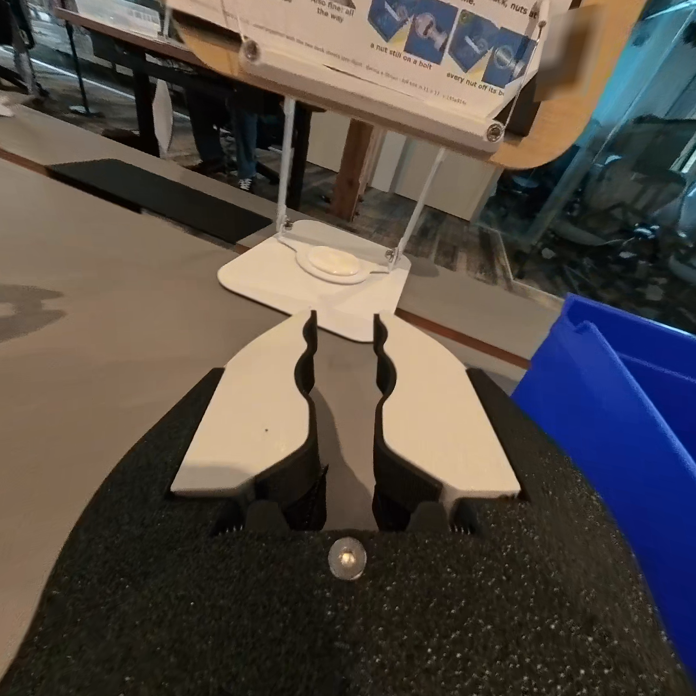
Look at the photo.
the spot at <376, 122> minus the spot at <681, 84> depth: -8.6 ft
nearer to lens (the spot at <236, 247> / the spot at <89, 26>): the spot at <236, 247>
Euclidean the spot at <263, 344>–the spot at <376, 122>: 0.8 ft
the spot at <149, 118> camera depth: 6.3 ft
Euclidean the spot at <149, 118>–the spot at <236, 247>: 7.6 ft
